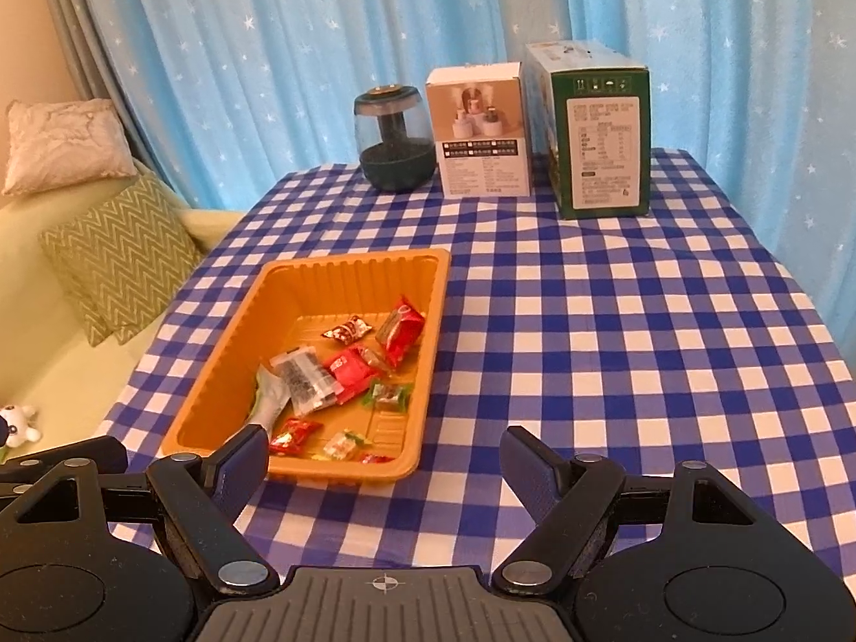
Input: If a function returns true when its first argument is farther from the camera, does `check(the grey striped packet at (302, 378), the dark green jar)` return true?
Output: No
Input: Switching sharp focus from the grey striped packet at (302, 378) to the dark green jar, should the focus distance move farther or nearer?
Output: Farther
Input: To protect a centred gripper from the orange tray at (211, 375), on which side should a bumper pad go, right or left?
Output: Left
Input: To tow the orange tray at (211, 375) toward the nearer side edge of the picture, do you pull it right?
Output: No
